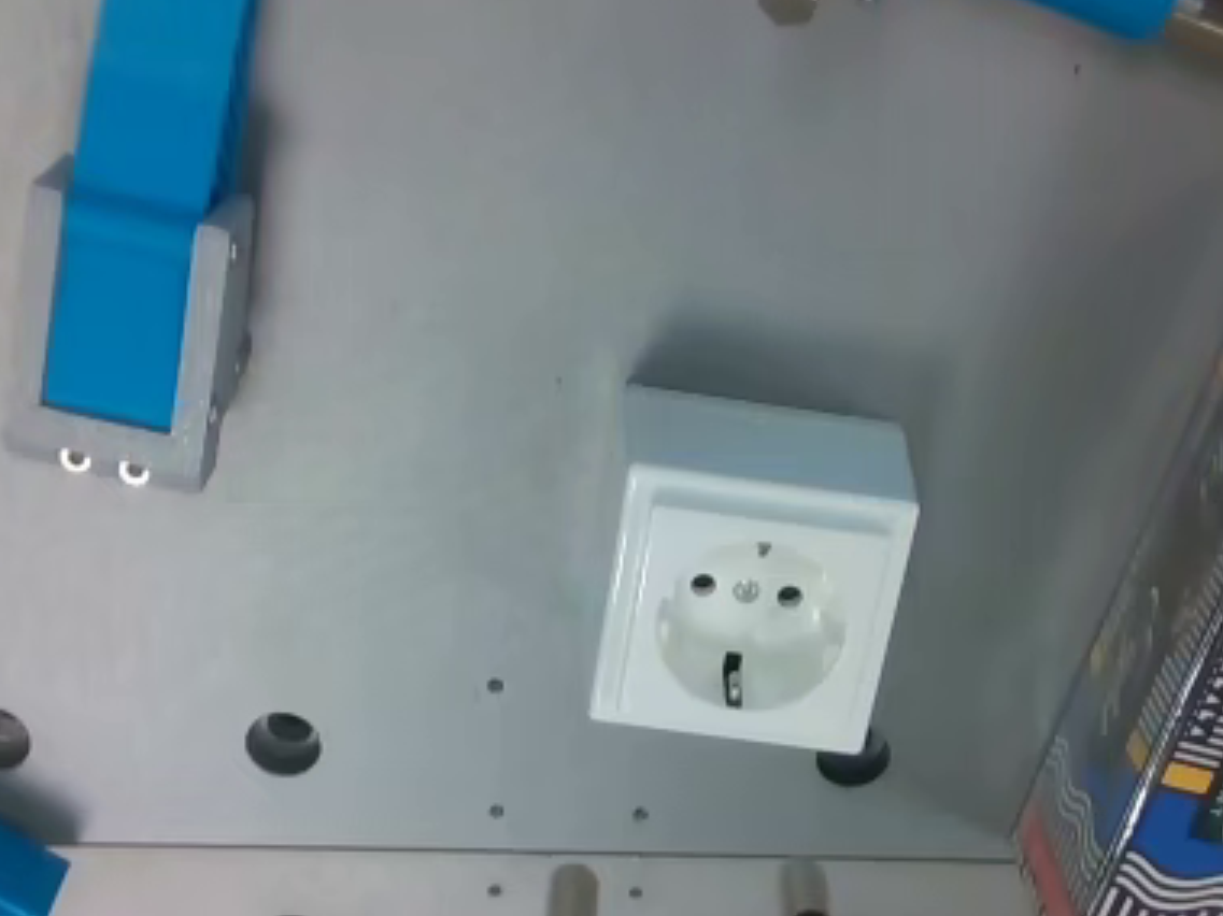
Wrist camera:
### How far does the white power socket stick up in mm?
approximately 49 millimeters

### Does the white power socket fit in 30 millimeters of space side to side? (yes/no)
no

